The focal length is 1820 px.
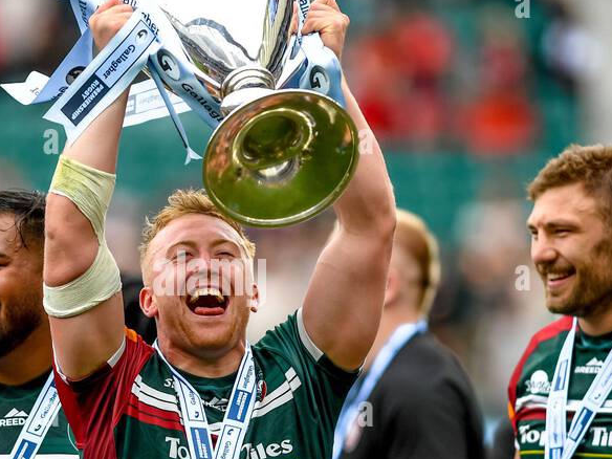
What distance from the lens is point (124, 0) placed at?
3810mm

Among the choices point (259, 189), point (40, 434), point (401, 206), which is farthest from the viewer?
point (401, 206)

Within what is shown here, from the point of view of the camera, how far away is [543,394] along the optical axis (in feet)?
15.9

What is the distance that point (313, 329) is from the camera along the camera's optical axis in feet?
13.4

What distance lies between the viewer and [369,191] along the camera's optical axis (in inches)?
155

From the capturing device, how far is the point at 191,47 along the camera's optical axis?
12.3ft

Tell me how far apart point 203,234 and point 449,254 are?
955 centimetres

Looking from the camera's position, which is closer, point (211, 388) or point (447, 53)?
point (211, 388)

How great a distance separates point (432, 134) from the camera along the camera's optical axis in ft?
49.0

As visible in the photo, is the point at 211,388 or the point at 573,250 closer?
the point at 211,388

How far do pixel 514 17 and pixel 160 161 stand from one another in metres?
3.40

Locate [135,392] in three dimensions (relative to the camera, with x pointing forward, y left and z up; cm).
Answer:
(401, 38, -36)

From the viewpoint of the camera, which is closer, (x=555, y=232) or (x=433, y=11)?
(x=555, y=232)

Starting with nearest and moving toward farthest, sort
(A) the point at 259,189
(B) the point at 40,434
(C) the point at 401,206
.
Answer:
(A) the point at 259,189
(B) the point at 40,434
(C) the point at 401,206

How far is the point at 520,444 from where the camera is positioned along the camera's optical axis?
192 inches

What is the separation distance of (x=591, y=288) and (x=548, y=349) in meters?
0.25

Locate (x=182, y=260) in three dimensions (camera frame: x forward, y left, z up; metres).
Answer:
(4.07, 0.28, -0.07)

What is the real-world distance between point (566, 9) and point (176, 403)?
1226cm

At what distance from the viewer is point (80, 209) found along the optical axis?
12.4 ft

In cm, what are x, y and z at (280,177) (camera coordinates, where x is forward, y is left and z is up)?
(366, 5, 10)

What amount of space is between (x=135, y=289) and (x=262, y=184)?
1.75 metres

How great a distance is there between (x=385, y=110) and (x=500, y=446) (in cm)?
890

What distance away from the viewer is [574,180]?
4926 millimetres
